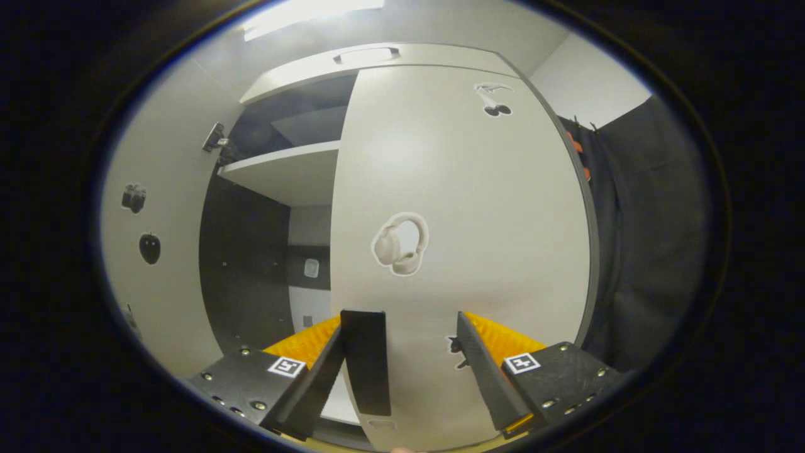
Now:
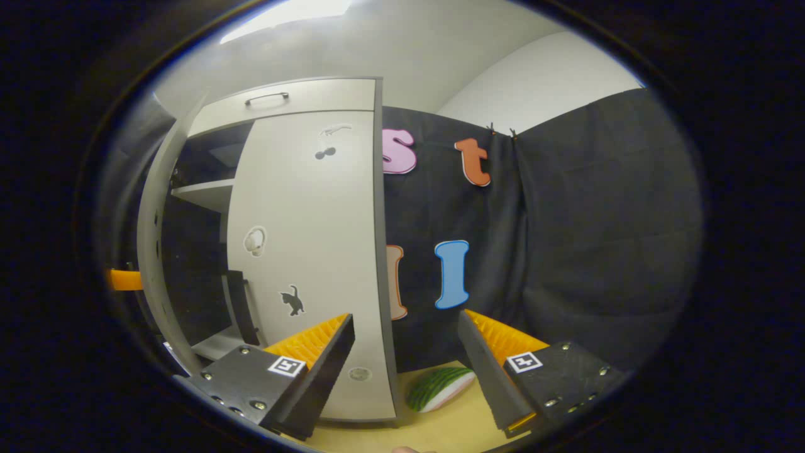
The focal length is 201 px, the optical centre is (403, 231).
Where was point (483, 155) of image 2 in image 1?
[579, 148]
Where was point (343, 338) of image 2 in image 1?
on the gripper
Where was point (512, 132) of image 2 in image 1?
[593, 126]
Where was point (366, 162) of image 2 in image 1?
[550, 128]
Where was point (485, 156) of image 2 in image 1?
[581, 150]
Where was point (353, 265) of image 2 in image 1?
[567, 278]
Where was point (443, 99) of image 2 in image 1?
hidden
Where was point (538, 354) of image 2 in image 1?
on the gripper
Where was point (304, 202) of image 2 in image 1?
[495, 175]
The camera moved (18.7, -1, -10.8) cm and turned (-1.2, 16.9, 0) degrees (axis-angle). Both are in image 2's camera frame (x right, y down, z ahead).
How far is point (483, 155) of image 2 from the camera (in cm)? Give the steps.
Same point in image 1: (579, 148)
Lens distortion: too large to triangulate
Depth by eye: about 87.3 cm
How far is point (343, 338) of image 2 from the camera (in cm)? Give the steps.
Same point in image 1: it moves with the camera, so can't triangulate
Depth by eye: about 11.5 cm
